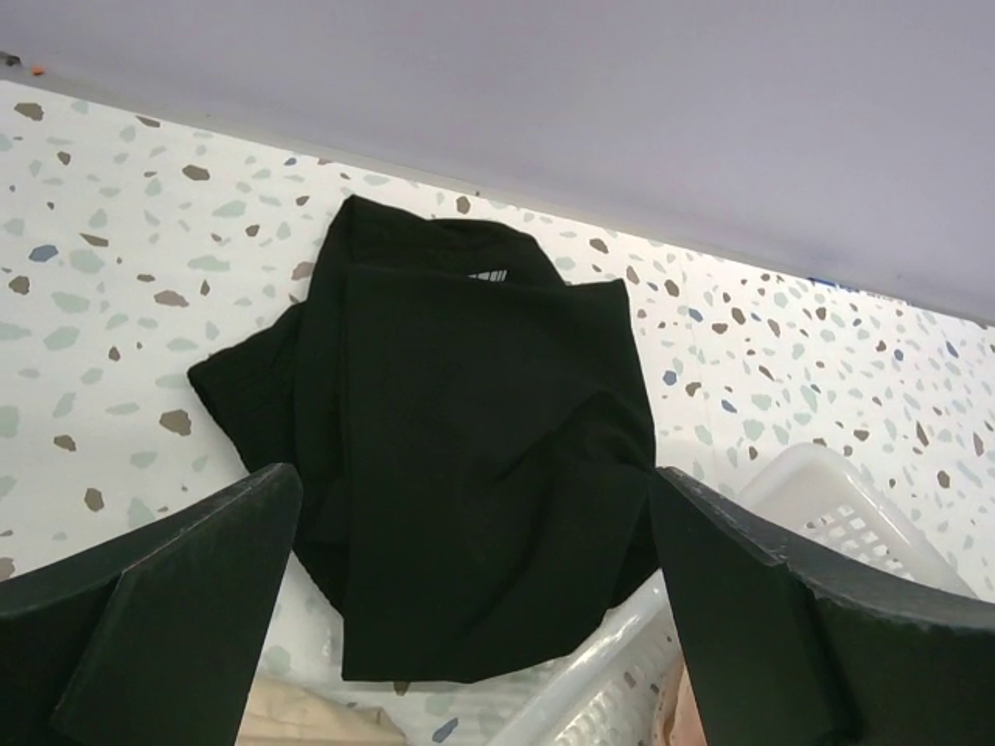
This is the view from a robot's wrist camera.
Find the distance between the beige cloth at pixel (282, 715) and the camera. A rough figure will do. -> About 297 mm.
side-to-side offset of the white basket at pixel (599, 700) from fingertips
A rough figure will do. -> Maybe 63 mm to the right.
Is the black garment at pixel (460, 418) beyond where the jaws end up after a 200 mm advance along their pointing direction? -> No.
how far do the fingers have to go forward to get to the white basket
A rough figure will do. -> About 15 mm along the axis.
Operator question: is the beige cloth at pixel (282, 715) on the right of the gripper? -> No.
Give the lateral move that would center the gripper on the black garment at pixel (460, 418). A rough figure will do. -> Probably 18 mm to the left.
